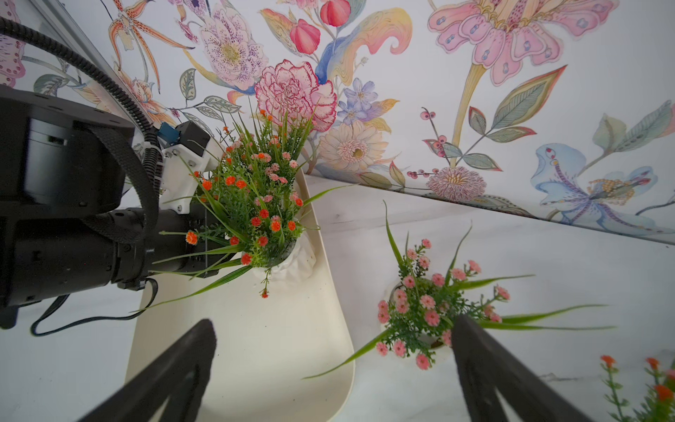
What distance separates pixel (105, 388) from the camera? 32.6 centimeters
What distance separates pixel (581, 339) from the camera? 29.2 centimeters
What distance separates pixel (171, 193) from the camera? 23.7 centimeters
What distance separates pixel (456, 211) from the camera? 41.3 centimeters
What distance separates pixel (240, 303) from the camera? 36.8 centimeters
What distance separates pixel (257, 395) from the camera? 30.0 centimeters
